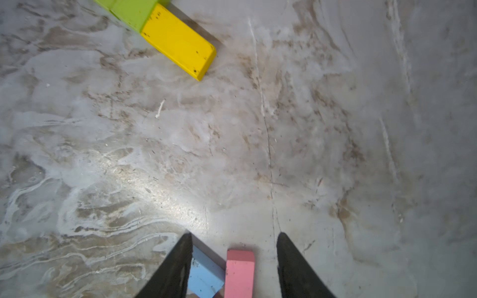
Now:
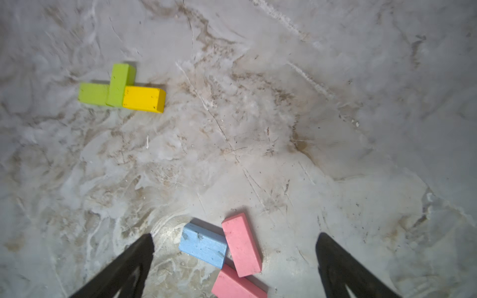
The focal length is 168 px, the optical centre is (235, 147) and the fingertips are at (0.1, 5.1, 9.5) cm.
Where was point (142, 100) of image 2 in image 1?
[179, 48]
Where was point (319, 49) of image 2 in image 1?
[416, 125]
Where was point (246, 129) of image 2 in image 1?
[298, 167]
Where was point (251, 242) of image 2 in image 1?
[252, 289]
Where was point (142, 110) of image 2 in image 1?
[171, 59]
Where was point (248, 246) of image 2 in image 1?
[247, 293]
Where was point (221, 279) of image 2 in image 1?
out of view
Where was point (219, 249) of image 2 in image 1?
[213, 284]
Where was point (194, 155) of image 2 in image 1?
[221, 163]
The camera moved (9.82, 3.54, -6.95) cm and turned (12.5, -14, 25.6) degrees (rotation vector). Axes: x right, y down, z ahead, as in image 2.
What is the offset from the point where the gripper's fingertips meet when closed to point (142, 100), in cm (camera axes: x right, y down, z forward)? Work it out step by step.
In image 1: (179, 48)
Lens distortion: small
Without the rotation = (179, 48) rotated by (-12.5, 14, -25.6) degrees = (199, 116)
Disparity in x = 199 - 142 = 57 px
Pixels from centre = 199 - 235 = -36 px
Depth = (focal length * move right - pixels from centre * move ahead) / disparity = (168 * 9.82 - (-36) * (-6.95)) / 57 = (1649.76 - 250.2) / 57 = 1399.56 / 57 = 24.6 cm
Right of the camera: about -13.5 cm
Down from the camera: about -6.4 cm
Offset = (right, down, depth) - fingertips = (-13.5, -6.4, 24.6) - (0.1, 5.1, 9.5) = (-13.6, -11.5, 15.1) cm
Between the fingers? no
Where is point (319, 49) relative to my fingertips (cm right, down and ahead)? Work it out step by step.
In image 1: (416, 125)
Lens distortion: small
Without the rotation = (416, 125) rotated by (-12.5, 14, -25.6) degrees = (486, 51)
Disparity in x = 486 - 319 = 167 px
Pixels from centre = 486 - 235 = 251 px
Depth = (focal length * move right - pixels from centre * move ahead) / disparity = (168 * 9.82 - 251 * (-6.95)) / 167 = (1649.76 - (-1744.45)) / 167 = 3394.21 / 167 = 20.3 cm
Right of the camera: about 10.2 cm
Down from the camera: about -11.1 cm
Offset = (right, down, depth) - fingertips = (10.2, -11.1, 20.3) - (0.1, 5.1, 9.5) = (10.1, -16.2, 10.8) cm
Between the fingers? no
